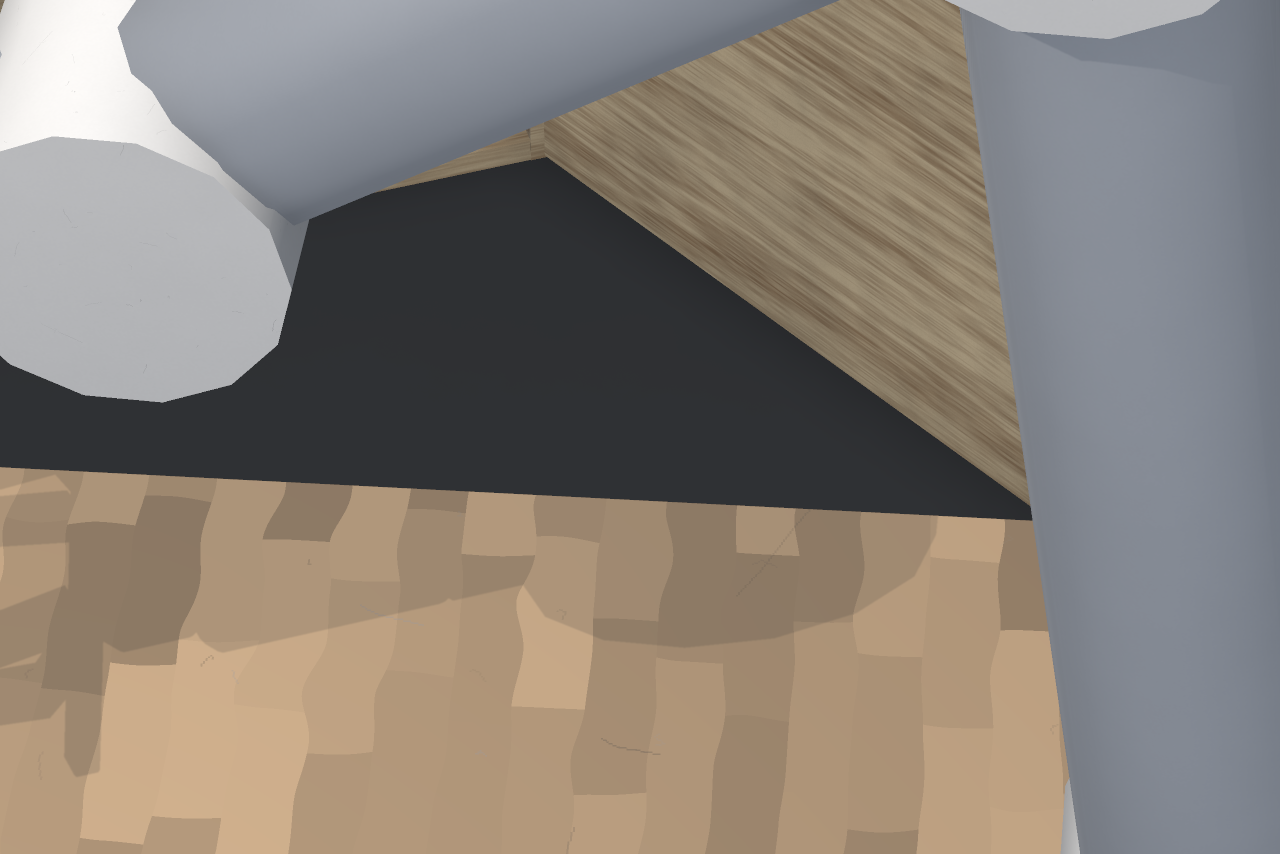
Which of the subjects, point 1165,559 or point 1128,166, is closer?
point 1128,166

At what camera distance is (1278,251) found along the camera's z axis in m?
0.976

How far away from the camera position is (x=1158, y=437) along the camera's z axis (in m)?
0.995

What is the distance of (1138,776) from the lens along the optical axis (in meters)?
1.085

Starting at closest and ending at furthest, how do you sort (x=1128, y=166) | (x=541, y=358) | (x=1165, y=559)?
1. (x=1128, y=166)
2. (x=1165, y=559)
3. (x=541, y=358)

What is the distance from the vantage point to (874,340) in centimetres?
244.1

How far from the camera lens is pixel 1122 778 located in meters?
1.089

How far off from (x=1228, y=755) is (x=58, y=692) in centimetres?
48.9

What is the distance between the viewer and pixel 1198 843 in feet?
3.598

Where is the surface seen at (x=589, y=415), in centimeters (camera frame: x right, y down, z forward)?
(-2.8, -0.6, 246.2)

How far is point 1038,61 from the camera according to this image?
924mm

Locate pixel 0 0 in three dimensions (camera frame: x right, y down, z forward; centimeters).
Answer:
(-38.8, -25.9, 267.4)

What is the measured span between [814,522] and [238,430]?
1.012 meters

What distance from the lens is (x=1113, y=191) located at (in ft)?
3.093

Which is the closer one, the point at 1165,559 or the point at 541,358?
the point at 1165,559

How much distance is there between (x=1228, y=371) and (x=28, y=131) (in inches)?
11.32

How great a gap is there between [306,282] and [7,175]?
1491 millimetres

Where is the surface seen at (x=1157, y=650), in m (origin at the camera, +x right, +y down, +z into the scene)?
(0.123, 0.053, 1.046)

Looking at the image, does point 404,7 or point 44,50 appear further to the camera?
point 44,50

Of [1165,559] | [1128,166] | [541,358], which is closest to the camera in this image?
[1128,166]

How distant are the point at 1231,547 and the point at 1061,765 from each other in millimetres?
394

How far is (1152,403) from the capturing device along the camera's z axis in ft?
3.241

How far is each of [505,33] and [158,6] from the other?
116mm
